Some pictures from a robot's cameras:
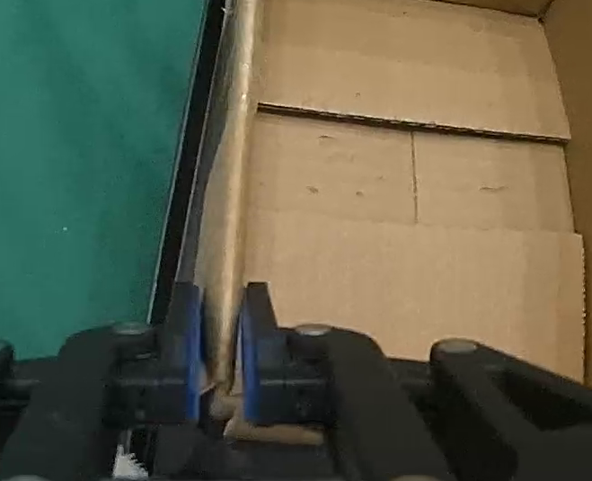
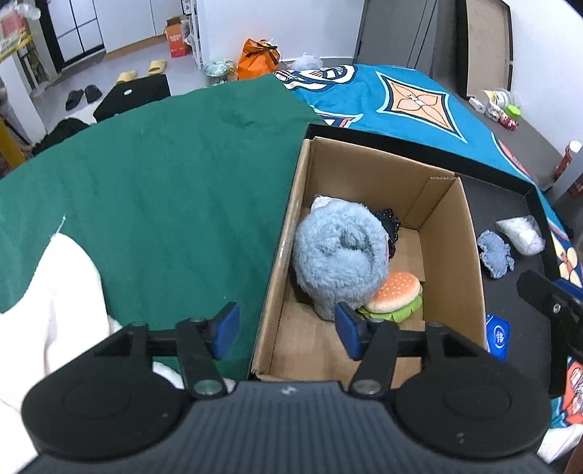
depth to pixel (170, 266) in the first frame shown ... 22.3 centimetres
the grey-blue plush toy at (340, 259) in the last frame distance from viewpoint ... 19.4 centimetres
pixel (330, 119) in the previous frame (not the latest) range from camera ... 25.1 centimetres
